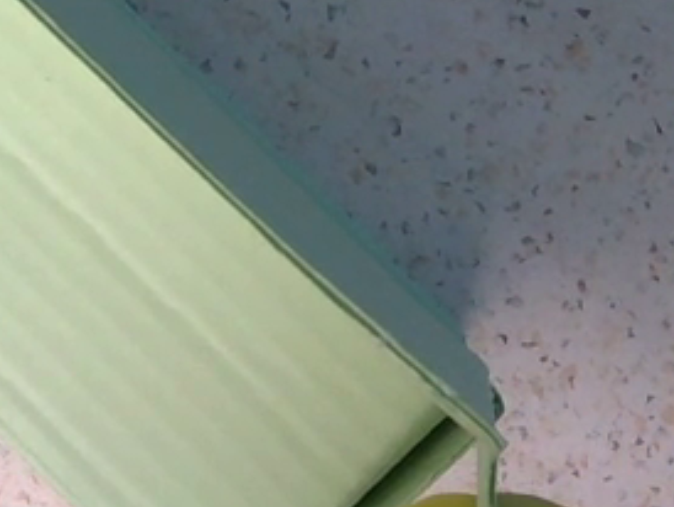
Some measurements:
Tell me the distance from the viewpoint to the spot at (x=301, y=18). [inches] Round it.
8 in.
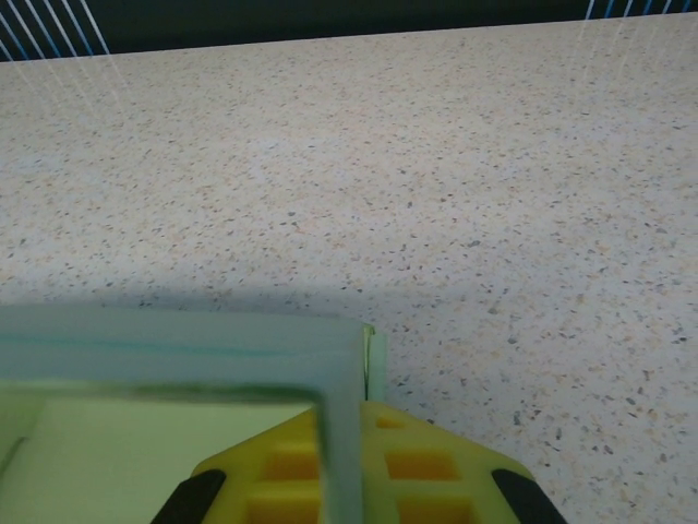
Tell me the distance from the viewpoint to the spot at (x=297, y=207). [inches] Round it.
10 in.
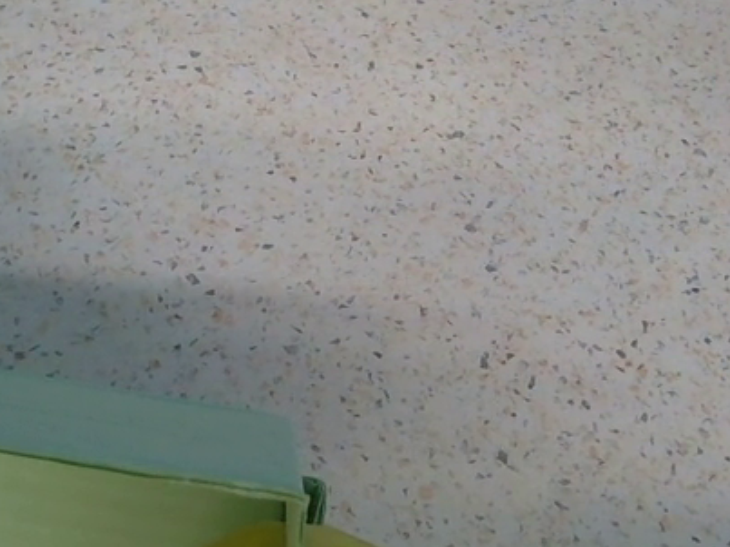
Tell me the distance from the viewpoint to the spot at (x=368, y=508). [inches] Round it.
8 in.
